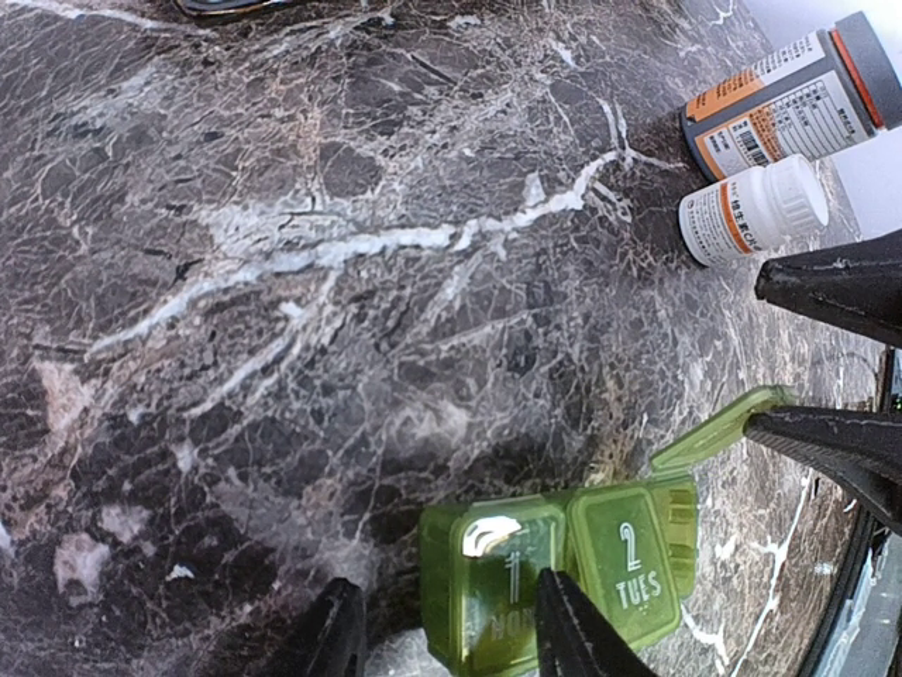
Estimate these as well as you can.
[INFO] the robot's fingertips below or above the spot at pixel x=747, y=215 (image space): below
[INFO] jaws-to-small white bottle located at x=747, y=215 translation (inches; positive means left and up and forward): [-4.4, 2.7, 3.7]
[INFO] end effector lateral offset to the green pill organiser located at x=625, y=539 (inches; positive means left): -1.6
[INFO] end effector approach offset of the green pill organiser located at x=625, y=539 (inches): 0.5
